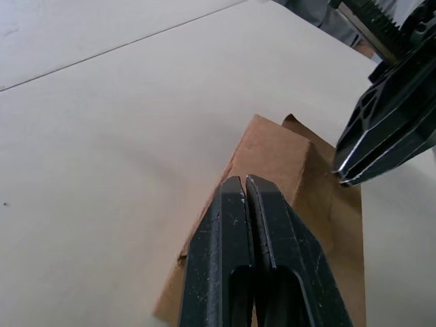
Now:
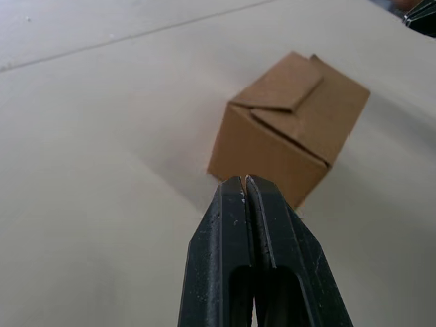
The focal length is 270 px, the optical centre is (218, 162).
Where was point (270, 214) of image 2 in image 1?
on the gripper
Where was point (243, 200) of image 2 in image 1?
on the gripper
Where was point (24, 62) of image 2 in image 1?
out of view
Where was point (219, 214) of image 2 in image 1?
on the gripper
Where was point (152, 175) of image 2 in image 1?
out of view
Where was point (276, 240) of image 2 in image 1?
on the gripper
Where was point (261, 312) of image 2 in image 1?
on the gripper
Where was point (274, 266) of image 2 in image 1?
on the gripper
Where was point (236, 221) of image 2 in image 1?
on the gripper
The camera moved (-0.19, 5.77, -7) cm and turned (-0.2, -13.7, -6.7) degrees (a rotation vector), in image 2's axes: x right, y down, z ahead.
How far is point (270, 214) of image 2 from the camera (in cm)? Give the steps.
In image 1: it moves with the camera, so can't triangulate
Estimated depth ~ 6.6 cm
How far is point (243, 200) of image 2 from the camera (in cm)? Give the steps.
In image 1: it moves with the camera, so can't triangulate
Estimated depth ~ 7.2 cm
